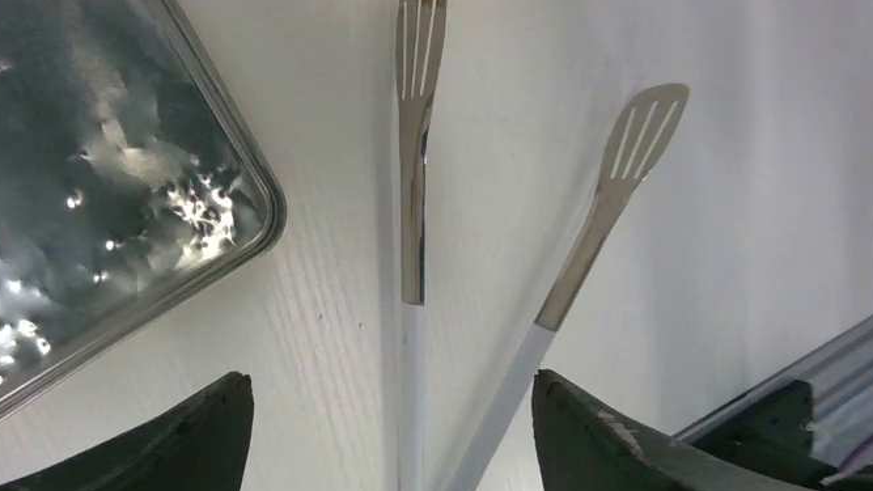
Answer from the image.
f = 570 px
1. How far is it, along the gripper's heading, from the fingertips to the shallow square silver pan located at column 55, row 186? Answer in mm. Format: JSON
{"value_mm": 90}
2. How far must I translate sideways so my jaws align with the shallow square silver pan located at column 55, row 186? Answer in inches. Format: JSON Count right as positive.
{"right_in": -4.9}
